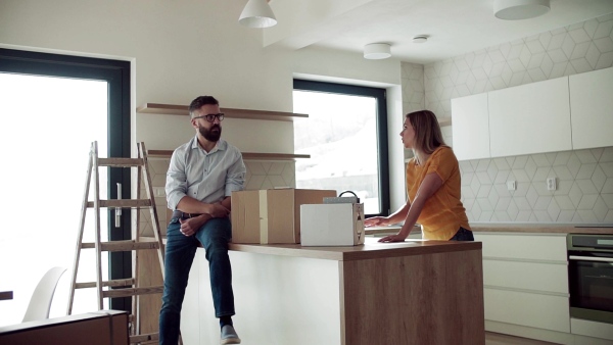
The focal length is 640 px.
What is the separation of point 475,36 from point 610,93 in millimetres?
1248

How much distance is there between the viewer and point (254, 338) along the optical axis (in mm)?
3014

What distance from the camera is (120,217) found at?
4535 mm

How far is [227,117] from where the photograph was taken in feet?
16.4

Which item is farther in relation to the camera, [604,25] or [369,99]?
[369,99]

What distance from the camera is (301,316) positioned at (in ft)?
8.66

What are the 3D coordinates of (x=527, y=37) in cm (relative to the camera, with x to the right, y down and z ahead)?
(188, -115, 540)

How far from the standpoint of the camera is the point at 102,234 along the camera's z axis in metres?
4.53

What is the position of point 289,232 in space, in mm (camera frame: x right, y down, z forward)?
(-78, 277, 2949)

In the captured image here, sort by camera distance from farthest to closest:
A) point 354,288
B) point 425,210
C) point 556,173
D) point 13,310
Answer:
point 556,173 → point 13,310 → point 425,210 → point 354,288

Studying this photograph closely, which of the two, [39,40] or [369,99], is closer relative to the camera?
[39,40]

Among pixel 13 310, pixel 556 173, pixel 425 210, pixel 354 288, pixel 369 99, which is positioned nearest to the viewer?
pixel 354 288

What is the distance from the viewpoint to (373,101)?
6.31 m

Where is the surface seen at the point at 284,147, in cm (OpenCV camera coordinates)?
(-18, -21, 534)

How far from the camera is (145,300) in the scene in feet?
14.4

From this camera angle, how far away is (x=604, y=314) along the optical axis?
426cm

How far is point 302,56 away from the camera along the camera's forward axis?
17.9 feet

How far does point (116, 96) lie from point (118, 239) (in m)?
1.04

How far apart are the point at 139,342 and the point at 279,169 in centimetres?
210

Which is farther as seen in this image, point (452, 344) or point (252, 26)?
point (252, 26)

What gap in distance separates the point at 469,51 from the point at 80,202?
3648 mm

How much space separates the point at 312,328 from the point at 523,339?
2838 mm

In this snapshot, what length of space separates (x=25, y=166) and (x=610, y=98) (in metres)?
4.09
